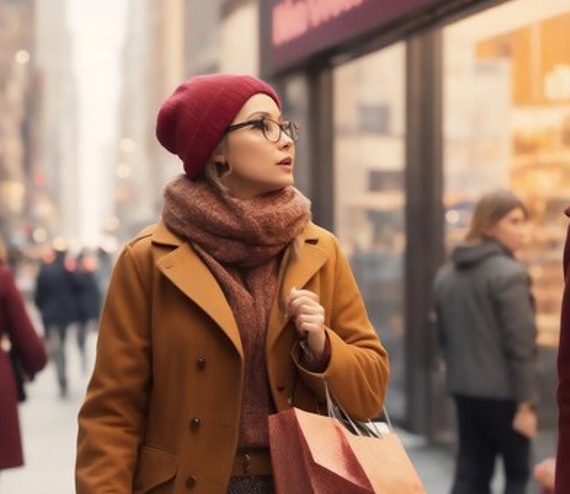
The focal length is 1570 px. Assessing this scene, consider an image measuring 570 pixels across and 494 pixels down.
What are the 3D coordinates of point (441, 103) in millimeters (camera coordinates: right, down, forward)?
(1141, -1045, 11516)

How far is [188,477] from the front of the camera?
11.1 ft

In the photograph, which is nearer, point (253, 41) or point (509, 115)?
point (509, 115)

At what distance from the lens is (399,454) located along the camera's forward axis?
330cm

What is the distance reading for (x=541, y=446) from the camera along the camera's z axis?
9457 mm

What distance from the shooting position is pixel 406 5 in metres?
8.36

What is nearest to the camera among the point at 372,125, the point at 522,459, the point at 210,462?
the point at 210,462

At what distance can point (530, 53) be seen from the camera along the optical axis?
971 centimetres

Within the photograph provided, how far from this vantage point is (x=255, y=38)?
13.2 metres

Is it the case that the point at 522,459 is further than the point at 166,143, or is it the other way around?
the point at 522,459

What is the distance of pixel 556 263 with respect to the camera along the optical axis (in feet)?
31.1

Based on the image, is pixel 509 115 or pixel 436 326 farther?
pixel 509 115

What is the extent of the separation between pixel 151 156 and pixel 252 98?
184 feet

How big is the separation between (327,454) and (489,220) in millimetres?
4330

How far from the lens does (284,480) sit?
10.7 feet

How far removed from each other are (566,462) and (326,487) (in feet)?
3.40

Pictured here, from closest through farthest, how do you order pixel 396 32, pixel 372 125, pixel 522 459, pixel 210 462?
pixel 210 462, pixel 522 459, pixel 396 32, pixel 372 125

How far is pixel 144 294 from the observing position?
3.53 meters

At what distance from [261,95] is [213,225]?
328 millimetres

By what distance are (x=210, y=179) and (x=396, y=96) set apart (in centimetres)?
859

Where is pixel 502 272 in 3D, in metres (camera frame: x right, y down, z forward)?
(1.01, 0.12, 7.34)

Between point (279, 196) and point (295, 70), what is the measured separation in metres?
8.32

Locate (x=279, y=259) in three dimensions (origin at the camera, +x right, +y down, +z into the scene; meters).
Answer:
(-0.01, 0.03, 3.56)
